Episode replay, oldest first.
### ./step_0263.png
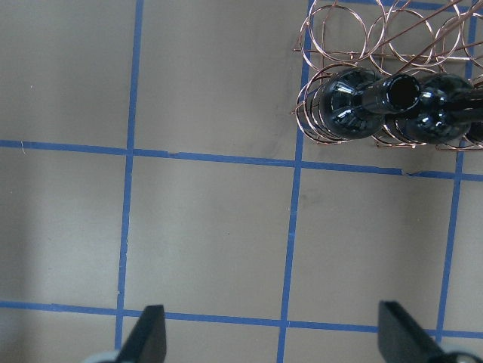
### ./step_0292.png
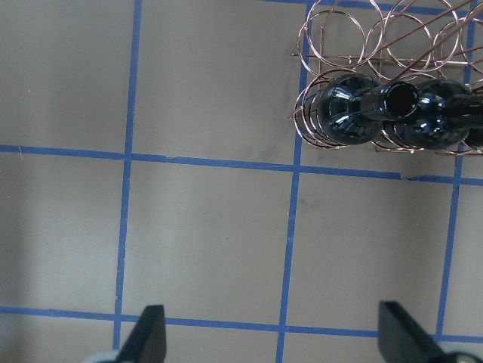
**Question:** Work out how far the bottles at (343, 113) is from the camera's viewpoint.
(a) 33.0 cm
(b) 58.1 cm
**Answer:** a

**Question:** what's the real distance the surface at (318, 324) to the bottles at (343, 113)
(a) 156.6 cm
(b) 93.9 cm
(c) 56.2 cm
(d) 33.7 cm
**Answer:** d

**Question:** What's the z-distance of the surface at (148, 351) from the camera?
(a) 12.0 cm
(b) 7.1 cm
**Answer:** a

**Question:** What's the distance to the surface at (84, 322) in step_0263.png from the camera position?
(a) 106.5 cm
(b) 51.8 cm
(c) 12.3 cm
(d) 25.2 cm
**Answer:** b

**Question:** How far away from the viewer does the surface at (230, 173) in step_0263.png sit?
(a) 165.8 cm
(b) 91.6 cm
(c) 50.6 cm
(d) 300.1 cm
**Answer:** c

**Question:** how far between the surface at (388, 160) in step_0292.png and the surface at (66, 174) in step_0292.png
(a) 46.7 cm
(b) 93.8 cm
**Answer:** a

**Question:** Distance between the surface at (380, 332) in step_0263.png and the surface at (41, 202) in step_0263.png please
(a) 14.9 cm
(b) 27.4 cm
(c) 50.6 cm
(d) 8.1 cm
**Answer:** c

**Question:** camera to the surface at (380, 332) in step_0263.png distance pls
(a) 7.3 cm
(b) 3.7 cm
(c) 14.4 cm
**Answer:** c

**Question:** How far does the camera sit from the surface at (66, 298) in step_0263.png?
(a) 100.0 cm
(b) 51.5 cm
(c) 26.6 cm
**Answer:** b

